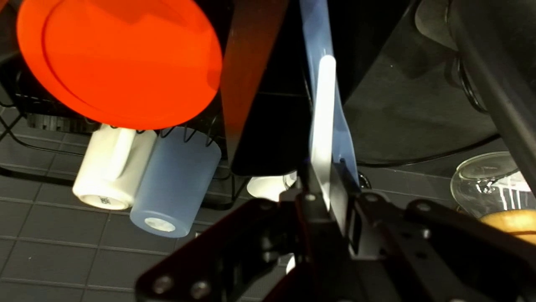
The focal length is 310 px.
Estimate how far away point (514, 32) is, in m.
0.201
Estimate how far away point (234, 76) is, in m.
0.205
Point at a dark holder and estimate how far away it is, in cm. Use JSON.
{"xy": [268, 139], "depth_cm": 22.3}
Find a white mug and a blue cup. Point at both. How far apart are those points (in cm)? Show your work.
White mug: at (111, 168), depth ≈ 34.3 cm
Blue cup: at (175, 180), depth ≈ 35.9 cm
Difference in the image plane ≈ 6.9 cm
Depth difference = 35.9 − 34.3 = 1.6 cm
Distance = √(difference in the image plane² + depth difference²) = √(6.9² + 1.6²) = 7.1 cm
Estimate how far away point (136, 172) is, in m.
0.367
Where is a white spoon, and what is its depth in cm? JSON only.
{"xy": [324, 109], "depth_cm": 14.5}
